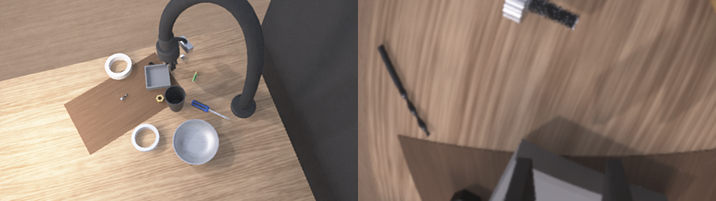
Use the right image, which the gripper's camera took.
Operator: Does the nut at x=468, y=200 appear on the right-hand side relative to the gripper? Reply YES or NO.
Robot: NO
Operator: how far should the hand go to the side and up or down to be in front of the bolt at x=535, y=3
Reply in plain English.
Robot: You'd go 13 millimetres left and 66 millimetres up.
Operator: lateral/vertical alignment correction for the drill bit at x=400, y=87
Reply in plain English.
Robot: That's 93 millimetres left and 28 millimetres up.
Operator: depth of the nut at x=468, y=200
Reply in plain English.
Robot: It's about 118 millimetres away.
